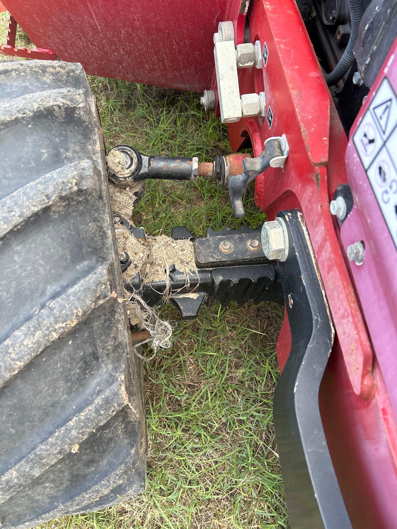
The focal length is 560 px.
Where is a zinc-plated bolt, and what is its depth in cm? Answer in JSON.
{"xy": [275, 239], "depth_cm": 79.2}
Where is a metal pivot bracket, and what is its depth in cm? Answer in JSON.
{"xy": [231, 78], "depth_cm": 90.3}
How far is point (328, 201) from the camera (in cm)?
72.5
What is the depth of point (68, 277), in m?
0.67
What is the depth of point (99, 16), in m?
1.01
